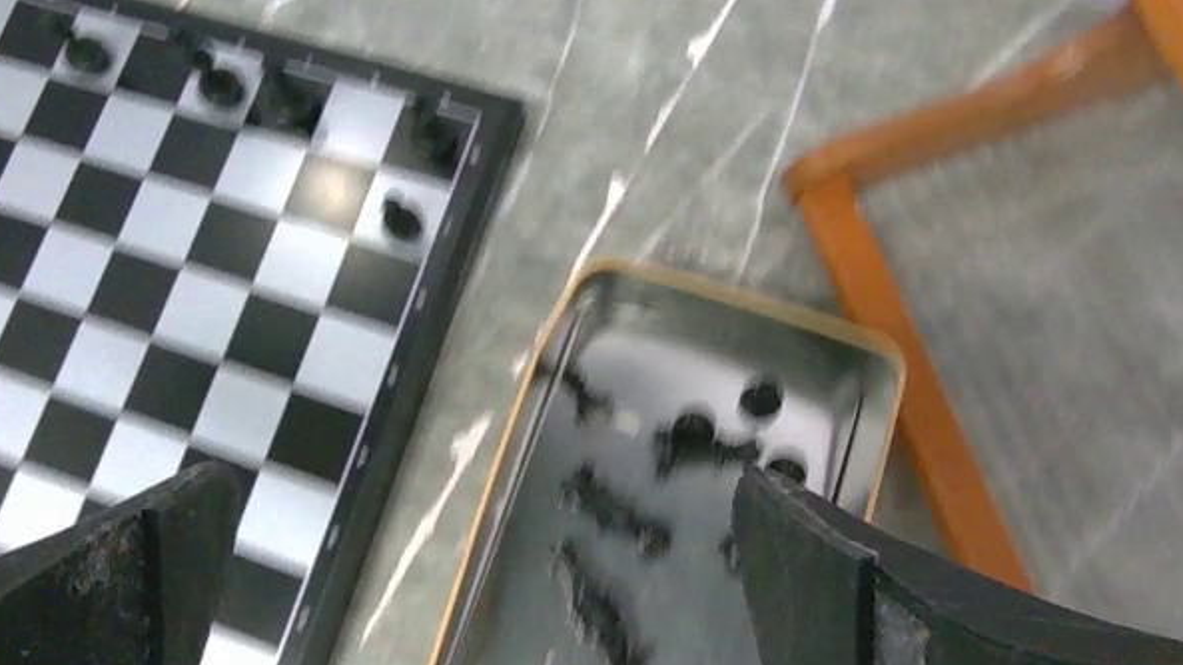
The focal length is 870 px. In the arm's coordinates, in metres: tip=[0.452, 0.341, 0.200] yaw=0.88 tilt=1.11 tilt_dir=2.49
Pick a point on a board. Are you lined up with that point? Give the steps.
Board: at (110, 296)
Where the gripper would land if it went straight down: (547, 539)
Error right in the picture ≈ -0.177 m
Error up in the picture ≈ 0.098 m
Picture right, in the arm's axes = (cos(yaw), sin(yaw)) = (cos(0.88), sin(0.88)) = (0.637, 0.771)
Picture up, in the arm's axes = (-sin(yaw), cos(yaw)) = (-0.771, 0.637)
Move = error right × picture right + error up × picture up = -0.177 × (0.637, 0.771) + 0.098 × (-0.771, 0.637) = (-0.188, -0.074) m
New position = tip + move = (0.452, 0.341) + (-0.188, -0.074) = (0.264, 0.267) m
Distance to move = √((-0.188)² + (-0.074)²) = 0.202 m
Lined up (within 0.02 m)? 0.202 ≥ 0.02, so no
